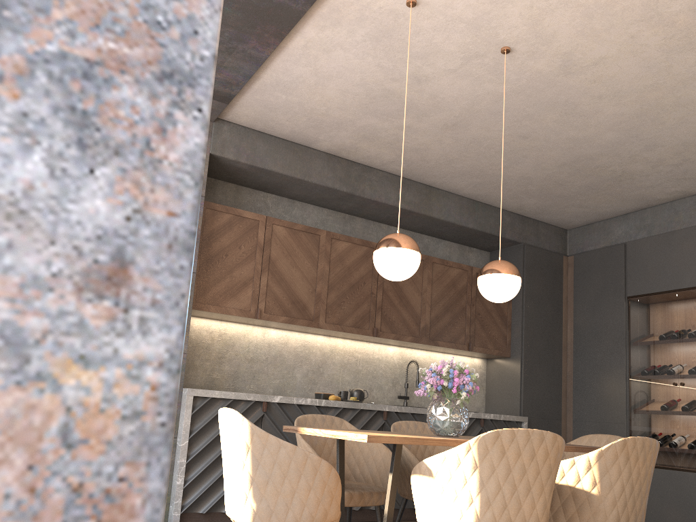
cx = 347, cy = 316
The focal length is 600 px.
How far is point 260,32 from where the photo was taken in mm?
3512

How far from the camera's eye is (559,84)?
3.91 m

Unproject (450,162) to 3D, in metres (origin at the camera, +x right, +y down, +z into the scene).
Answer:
(0.89, -1.33, 5.18)

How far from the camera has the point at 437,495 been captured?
2.24 m

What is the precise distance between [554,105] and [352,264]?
208 centimetres

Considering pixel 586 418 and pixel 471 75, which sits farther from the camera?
pixel 586 418

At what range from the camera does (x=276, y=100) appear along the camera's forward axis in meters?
4.36

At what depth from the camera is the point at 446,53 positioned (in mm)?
3662

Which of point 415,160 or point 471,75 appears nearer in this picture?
point 471,75

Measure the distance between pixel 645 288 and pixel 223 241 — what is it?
158 inches

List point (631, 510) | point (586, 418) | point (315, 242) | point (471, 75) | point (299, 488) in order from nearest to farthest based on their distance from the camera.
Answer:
point (299, 488) < point (631, 510) < point (471, 75) < point (315, 242) < point (586, 418)

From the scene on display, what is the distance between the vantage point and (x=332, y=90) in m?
4.17

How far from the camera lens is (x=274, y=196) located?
540 cm

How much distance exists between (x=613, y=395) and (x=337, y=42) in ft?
14.0

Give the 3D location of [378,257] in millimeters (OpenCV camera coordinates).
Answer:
(151, -286, 2921)

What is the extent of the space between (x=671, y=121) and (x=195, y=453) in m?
4.11

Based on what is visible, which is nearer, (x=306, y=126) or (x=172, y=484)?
(x=172, y=484)

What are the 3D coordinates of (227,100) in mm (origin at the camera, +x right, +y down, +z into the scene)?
(-867, -1546, 4314)

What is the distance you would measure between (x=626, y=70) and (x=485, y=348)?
3002 mm

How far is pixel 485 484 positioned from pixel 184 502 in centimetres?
269

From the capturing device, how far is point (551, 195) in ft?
18.9

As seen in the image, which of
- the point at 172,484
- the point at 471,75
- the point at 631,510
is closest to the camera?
the point at 631,510

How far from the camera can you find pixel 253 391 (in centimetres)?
510
